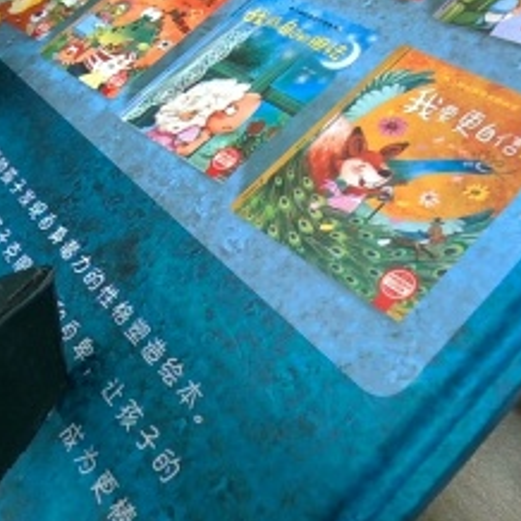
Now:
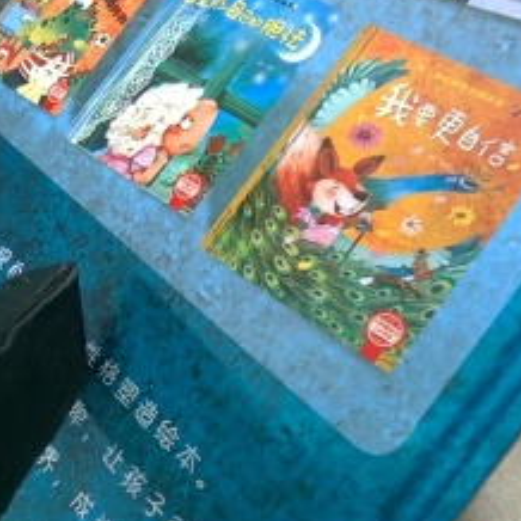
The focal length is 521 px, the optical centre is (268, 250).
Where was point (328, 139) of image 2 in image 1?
moved
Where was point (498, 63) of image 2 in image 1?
moved
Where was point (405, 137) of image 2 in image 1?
moved
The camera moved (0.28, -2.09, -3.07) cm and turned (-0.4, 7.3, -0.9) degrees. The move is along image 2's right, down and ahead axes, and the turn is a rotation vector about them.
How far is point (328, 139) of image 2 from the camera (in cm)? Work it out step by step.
Same point in image 1: it moved, so can't triangulate
Depth by eye: about 8.4 cm
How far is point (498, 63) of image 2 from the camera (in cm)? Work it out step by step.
Same point in image 1: it moved, so can't triangulate
Depth by eye: about 7.7 cm
